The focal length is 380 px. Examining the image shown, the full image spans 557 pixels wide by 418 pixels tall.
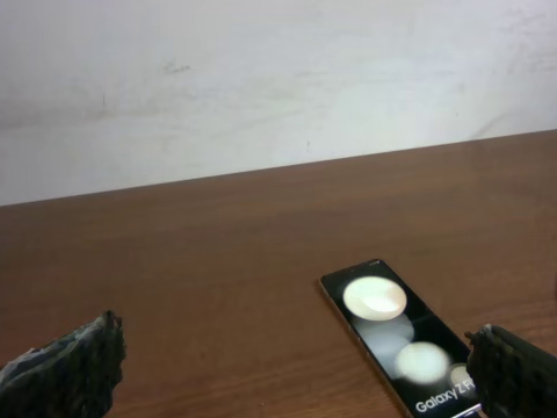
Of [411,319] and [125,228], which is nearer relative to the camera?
[411,319]

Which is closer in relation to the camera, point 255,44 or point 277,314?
point 277,314

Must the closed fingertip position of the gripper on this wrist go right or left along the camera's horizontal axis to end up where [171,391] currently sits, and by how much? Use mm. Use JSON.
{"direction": "left", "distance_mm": 85}

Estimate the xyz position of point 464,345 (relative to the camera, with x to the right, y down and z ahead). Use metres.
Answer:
(0.144, 0.106, 0.280)

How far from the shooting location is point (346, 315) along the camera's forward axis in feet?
1.053

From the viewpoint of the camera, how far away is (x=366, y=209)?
48.3 centimetres

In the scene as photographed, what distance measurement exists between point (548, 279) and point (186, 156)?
19.74 inches

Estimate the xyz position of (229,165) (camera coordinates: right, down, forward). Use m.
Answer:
(-0.079, -0.070, 0.618)

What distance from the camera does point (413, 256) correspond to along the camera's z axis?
39.1cm

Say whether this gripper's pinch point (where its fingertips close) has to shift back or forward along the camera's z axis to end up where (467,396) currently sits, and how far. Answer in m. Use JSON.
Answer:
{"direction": "forward", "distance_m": 0.149}

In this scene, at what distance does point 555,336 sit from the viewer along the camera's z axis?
0.282m

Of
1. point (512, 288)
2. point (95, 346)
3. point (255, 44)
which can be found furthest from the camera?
point (255, 44)

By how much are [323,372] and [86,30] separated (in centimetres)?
50.7

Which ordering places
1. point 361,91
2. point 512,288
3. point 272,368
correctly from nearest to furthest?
point 272,368, point 512,288, point 361,91

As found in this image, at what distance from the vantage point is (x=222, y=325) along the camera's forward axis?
0.336m

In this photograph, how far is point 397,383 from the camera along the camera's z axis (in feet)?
0.851

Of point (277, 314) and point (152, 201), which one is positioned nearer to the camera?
point (277, 314)

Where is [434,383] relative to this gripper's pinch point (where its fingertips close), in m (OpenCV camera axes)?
(0.104, 0.089, 0.160)

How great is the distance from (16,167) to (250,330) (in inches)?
18.35

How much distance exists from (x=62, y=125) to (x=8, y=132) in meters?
0.071

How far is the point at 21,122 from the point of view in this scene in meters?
0.547

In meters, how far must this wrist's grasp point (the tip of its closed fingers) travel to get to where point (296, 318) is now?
0.245

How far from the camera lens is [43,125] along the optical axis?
21.78 inches

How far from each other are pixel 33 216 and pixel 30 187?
0.192ft

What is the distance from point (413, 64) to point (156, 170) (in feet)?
1.439

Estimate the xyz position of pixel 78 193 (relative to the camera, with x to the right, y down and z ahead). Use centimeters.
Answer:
(-31.1, -2.4, 60.7)

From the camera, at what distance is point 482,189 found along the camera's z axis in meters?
0.498
